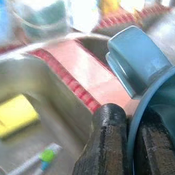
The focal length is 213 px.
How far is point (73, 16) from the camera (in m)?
0.470
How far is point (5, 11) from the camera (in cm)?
38.7
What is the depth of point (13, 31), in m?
0.420
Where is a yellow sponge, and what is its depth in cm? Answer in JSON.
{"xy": [11, 115], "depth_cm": 45.6}
